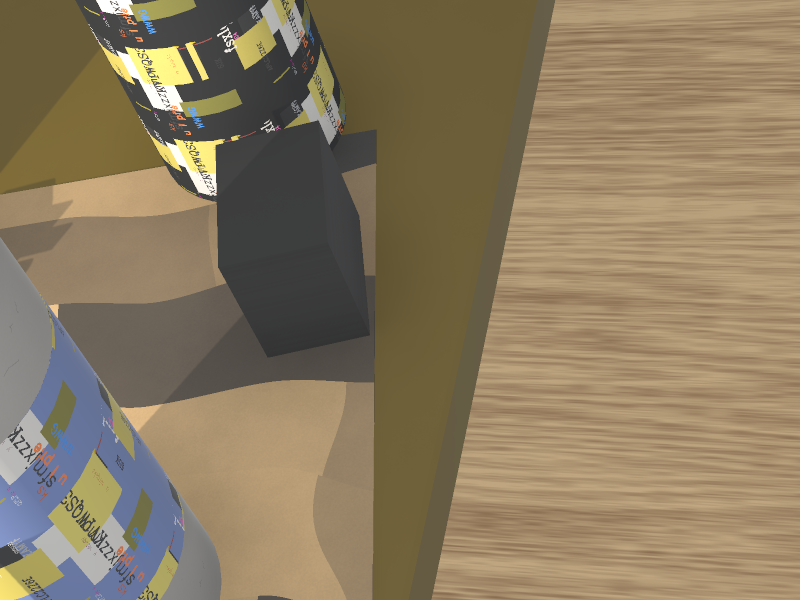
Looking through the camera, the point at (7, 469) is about 50 centimetres away.
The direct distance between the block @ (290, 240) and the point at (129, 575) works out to 14 centimetres.
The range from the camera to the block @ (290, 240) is 64 centimetres.
